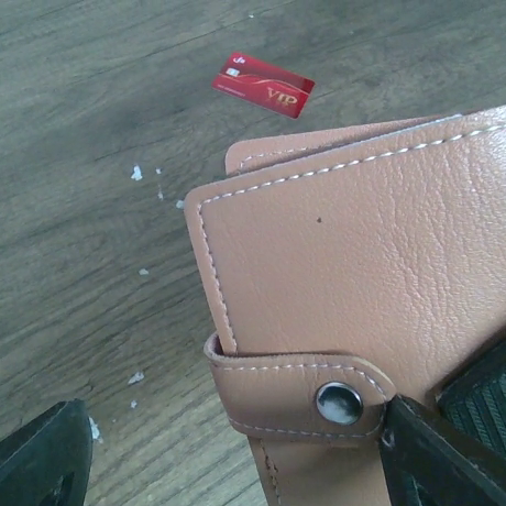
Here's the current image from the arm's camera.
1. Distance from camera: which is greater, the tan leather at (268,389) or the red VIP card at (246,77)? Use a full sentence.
Comparing how far the tan leather at (268,389) and the red VIP card at (246,77) are from the camera, the farther is the red VIP card.
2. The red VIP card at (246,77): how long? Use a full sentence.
The maximum extent of the red VIP card at (246,77) is roughly 3.3 inches.
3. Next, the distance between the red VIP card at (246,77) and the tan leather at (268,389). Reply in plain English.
Straight-line distance, the red VIP card at (246,77) to the tan leather at (268,389): 14.5 inches.
